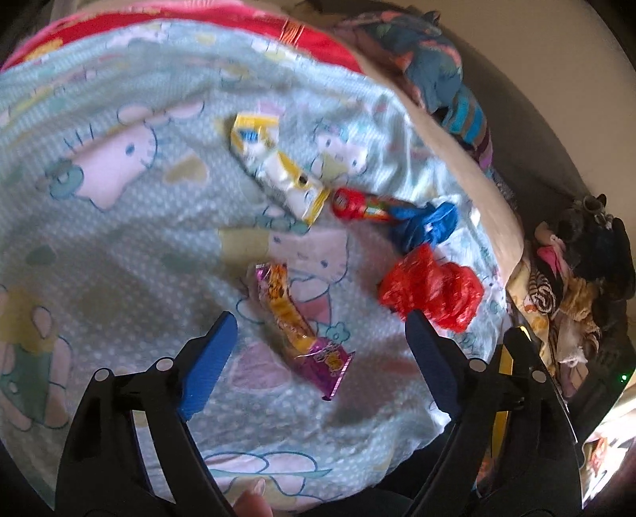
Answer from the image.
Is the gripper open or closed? It is open.
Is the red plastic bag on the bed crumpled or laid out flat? The red plastic bag is crumpled.
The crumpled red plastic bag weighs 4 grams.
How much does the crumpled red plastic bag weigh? The crumpled red plastic bag weighs 4 grams.
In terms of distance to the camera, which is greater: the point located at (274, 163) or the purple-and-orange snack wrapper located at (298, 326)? point located at (274, 163)
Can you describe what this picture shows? A black gripper is held over a bed with a light blue cartoon-print cover, on which some colourful wrappers and crumpled plastic are scattered, with piles of cloth off to the right.
